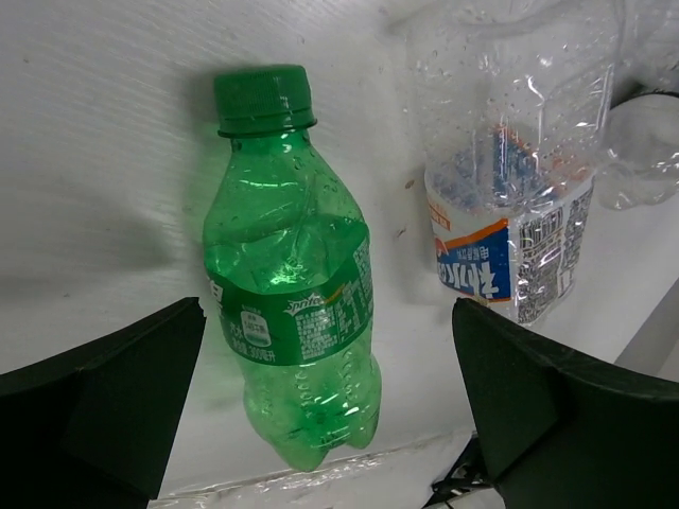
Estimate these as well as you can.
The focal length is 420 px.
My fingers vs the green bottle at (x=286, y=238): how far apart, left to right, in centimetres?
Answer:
1.2 centimeters left
